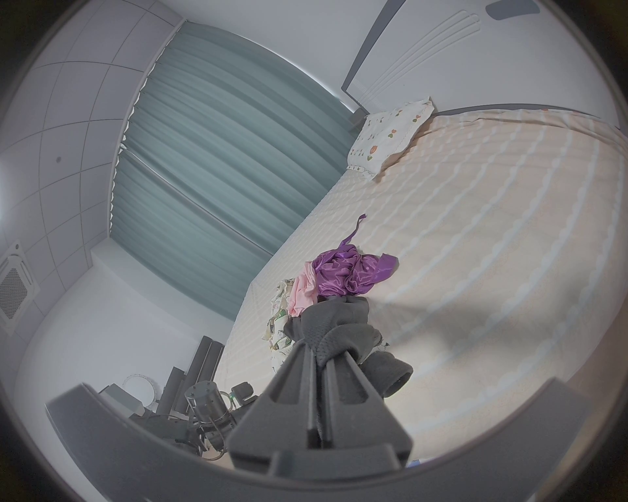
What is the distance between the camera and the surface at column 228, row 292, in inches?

93.9 inches

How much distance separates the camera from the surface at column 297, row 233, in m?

1.351 meters

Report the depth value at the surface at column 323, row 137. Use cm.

140.6 centimeters

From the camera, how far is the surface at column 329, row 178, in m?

1.606 meters

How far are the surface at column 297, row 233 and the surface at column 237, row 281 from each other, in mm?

1431 millimeters

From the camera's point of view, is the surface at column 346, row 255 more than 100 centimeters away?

no

